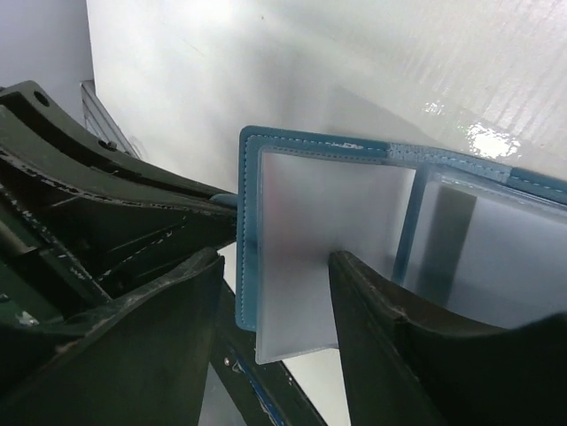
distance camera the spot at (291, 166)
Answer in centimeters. Around 13.2 centimeters.
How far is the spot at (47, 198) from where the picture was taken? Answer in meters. 0.140 meters from the camera.
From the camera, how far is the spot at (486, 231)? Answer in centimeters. Maybe 12.3 centimeters.
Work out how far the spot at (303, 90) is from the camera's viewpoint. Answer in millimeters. Depth: 177 millimeters.
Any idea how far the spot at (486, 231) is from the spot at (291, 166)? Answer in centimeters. approx 7.4 centimeters
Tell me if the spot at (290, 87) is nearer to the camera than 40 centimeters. yes
